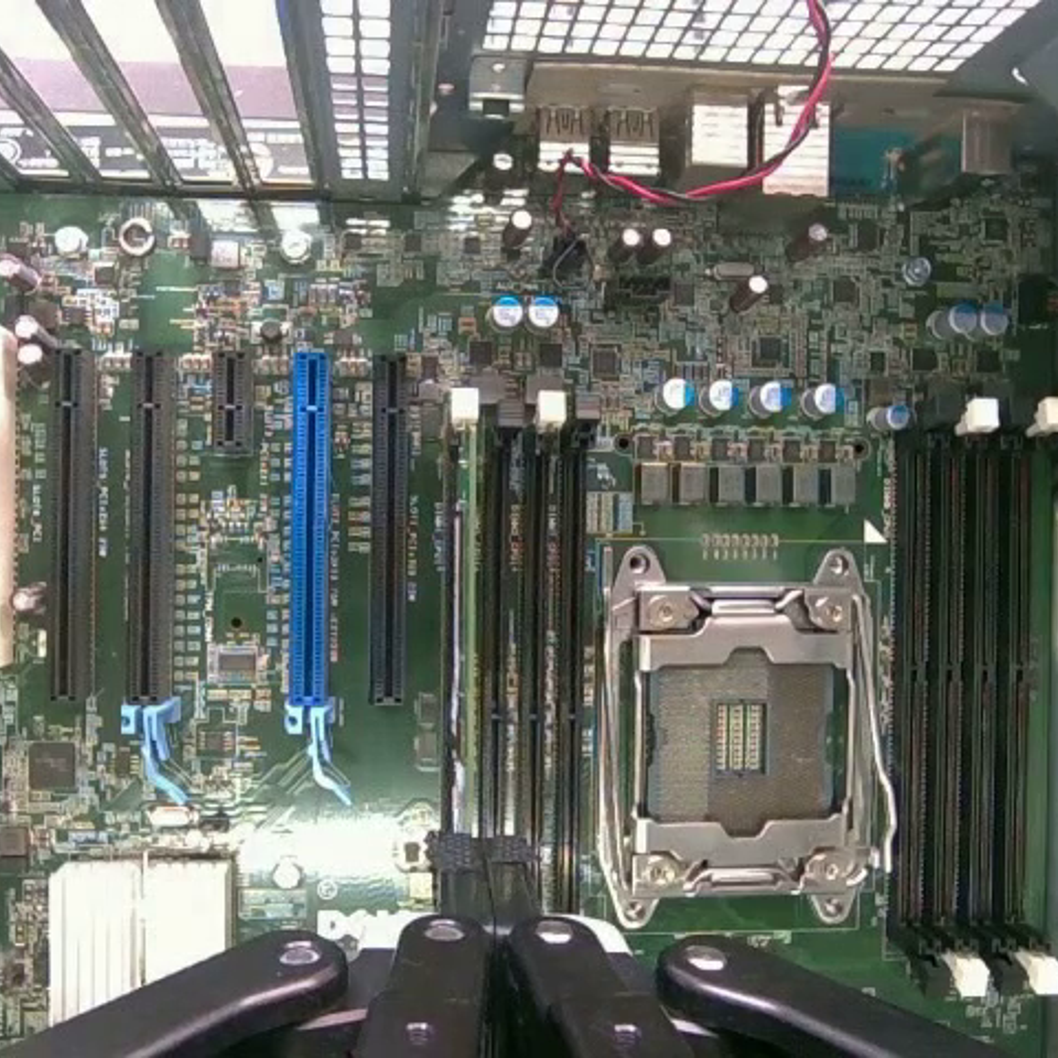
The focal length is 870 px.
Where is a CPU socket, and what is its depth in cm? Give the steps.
Pixel: (739, 754)
Edge pixels: (741, 585), (748, 893)
Size in pixels = sqrt((748 - 741)**2 + (893 - 585)**2) = 308 px
Physical size ~ 8.4 cm
Depth = focal length * physical size / size in pixels = 870 * 8.4 / 308 = 23.7 cm
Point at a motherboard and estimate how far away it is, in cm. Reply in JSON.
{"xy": [333, 534], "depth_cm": 23.2}
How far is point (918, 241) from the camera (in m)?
0.243
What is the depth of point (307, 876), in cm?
23.2
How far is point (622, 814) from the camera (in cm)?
23.4
